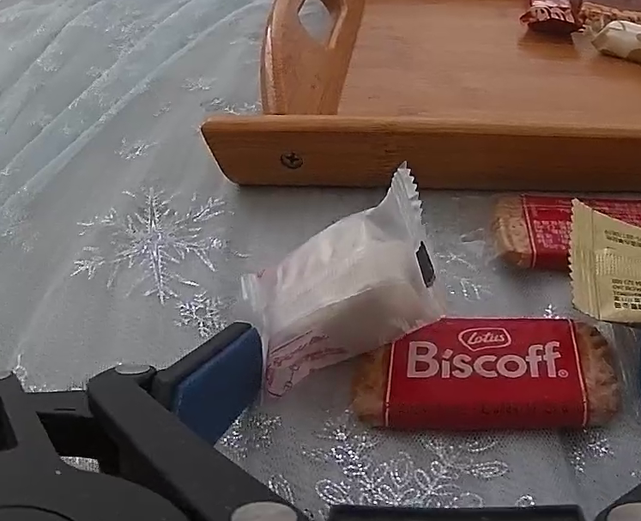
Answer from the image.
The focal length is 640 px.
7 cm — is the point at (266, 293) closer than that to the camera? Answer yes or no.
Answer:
no
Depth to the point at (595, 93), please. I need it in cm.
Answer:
27.0
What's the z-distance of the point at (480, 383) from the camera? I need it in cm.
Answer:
14.6
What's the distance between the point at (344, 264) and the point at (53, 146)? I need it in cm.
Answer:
16.8
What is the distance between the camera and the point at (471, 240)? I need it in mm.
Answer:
202
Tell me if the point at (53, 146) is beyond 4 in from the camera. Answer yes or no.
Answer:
yes
